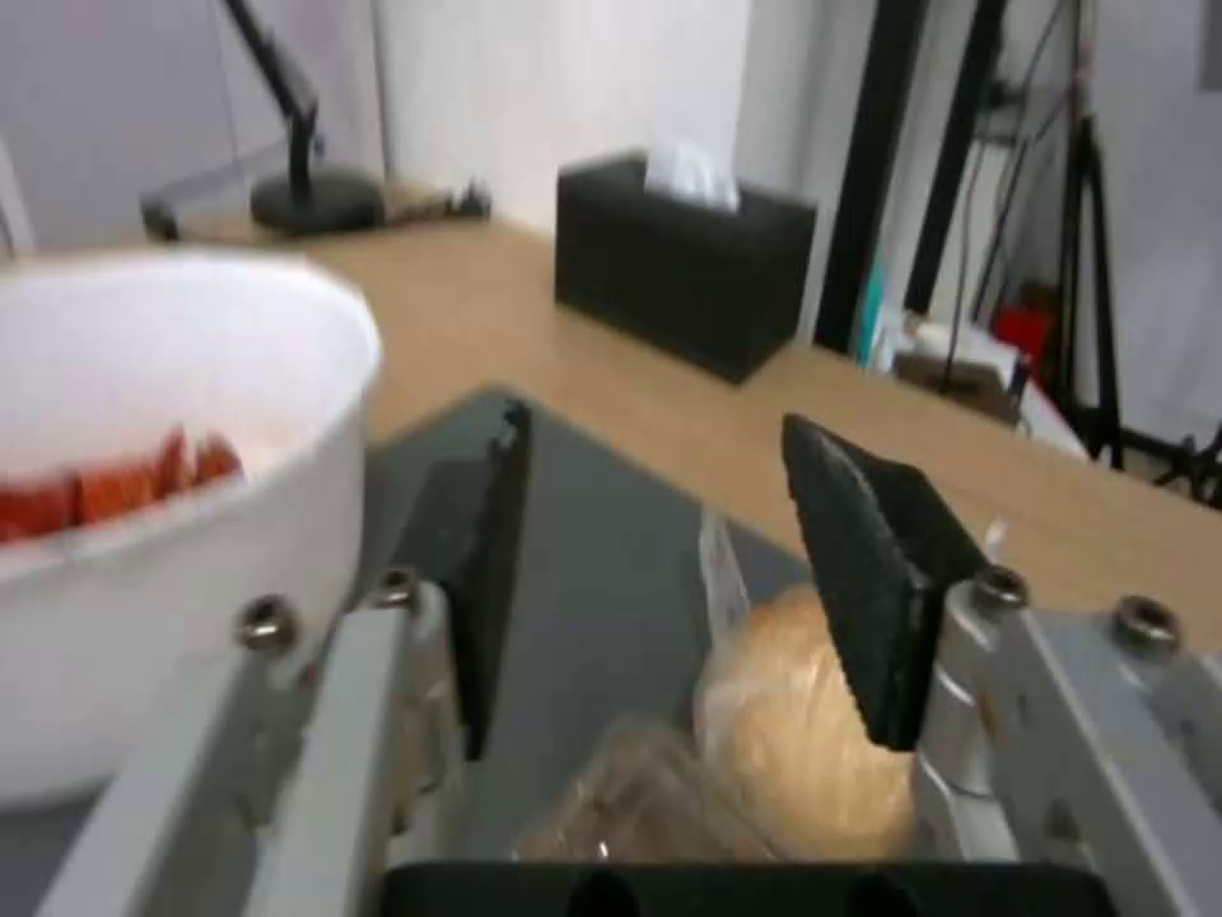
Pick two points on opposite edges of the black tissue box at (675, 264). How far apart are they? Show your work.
Physical size ≈ 22.6 cm
Endpoints: (556, 227), (801, 303)
Size in the image = sqrt((801 - 556)^2 + (303 - 227)^2) = 257 px
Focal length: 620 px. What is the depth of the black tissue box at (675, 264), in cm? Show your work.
Distance from the camera = focal length * physical size / size in the image = 620 * 22.6 / 257 = 54.5 cm
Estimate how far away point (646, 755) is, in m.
0.25
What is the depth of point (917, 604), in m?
0.09
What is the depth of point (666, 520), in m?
0.35
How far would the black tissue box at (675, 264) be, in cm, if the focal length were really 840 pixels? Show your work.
Distance from the camera = focal length * physical size / size in the image = 840 * 22.6 / 257 = 73.9 cm
